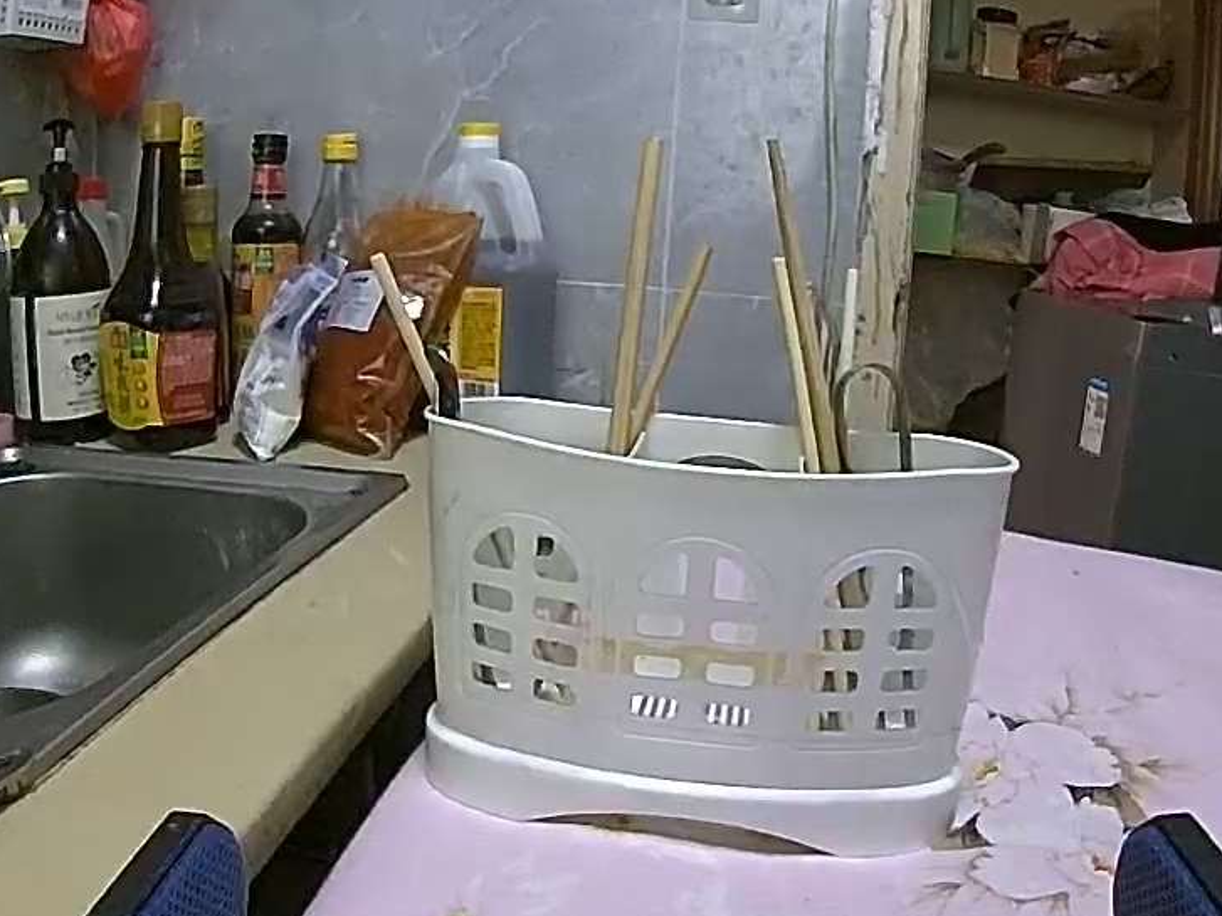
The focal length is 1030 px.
**Question:** Set the gripper width for the white perforated plastic utensil holder at pixel (659, 636): how wide is it?
[A] 174 mm
[B] 97 mm
**Answer:** [A]

**Question:** What depth does the camera see the white perforated plastic utensil holder at pixel (659, 636) at?
[A] 307 mm
[B] 462 mm
[C] 696 mm
[D] 204 mm
**Answer:** [A]

